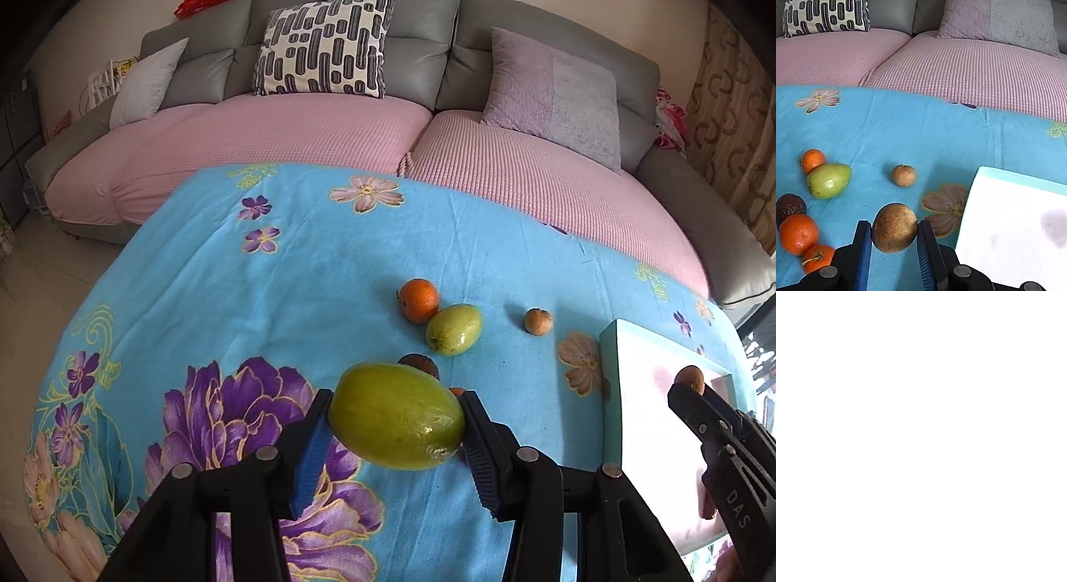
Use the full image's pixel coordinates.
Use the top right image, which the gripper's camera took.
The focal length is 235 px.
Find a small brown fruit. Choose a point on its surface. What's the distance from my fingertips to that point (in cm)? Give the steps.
Where the fingertips would meet: pixel (893, 232), depth ≈ 12.9 cm
Small brown fruit: pixel (903, 175), depth ≈ 24.7 cm
Ahead = object depth - fingertip depth = 24.7 - 12.9 = 11.8 cm
Right of the fingertips ≈ 1.2 cm
Down from the fingertips ≈ -2.8 cm
Total distance = √(ahead² + right² + down²) = √(11.8² + 1.2² + (-2.8)²) = 12.2 cm
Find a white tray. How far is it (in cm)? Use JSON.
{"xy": [1057, 249], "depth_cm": 18.0}
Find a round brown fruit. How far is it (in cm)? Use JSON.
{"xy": [895, 228], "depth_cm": 11.0}
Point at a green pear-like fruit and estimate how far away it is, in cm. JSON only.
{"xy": [828, 181], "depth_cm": 23.9}
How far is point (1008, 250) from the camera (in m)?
0.189
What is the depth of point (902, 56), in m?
0.550
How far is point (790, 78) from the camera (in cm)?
52.1
